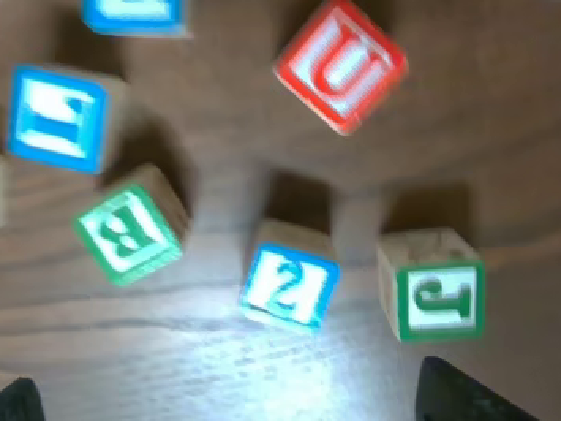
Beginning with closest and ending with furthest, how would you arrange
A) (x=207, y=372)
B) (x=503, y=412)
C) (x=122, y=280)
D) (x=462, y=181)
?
(x=503, y=412), (x=122, y=280), (x=462, y=181), (x=207, y=372)

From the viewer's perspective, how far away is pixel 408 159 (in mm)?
203

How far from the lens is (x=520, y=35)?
0.631ft

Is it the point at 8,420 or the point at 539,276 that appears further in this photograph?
the point at 539,276

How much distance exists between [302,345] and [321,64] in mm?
121

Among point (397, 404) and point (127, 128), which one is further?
point (397, 404)

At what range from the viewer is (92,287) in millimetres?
215

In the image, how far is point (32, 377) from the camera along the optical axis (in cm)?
22.7

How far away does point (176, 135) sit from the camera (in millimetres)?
198

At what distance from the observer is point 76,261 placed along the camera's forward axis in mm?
211

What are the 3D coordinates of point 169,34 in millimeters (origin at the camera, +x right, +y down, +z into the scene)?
(-37, -59, 170)

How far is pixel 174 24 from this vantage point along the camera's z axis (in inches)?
6.21

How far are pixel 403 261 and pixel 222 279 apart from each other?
7.4 cm

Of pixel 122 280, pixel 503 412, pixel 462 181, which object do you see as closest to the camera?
pixel 503 412

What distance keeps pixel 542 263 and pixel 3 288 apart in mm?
227

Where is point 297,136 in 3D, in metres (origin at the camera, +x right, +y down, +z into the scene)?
(0.006, -0.028, 0.200)

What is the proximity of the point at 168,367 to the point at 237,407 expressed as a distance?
37mm

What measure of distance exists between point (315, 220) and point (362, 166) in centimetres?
2.8

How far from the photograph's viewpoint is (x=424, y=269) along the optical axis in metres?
0.183

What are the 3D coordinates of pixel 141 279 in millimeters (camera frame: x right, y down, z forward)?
(-60, 30, 214)

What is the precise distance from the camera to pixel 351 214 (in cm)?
20.9

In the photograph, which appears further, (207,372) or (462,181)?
(207,372)

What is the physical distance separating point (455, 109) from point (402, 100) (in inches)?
0.79
